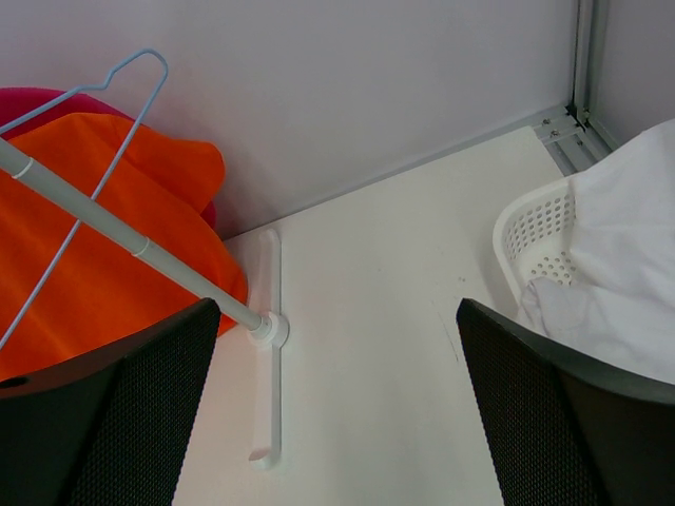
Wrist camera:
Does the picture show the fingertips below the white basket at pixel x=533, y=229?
Yes.

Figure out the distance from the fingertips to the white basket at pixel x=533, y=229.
The straight-line distance between the gripper tips and the white basket at pixel x=533, y=229 is 42.6 centimeters.

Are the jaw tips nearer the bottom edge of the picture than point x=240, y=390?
No.

